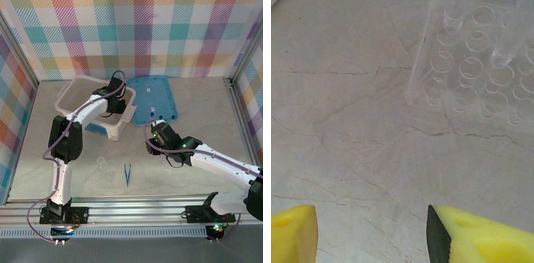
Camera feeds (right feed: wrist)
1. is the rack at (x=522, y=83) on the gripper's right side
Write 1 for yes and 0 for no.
1
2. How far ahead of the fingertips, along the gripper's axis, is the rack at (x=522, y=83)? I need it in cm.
13.9 centimetres.
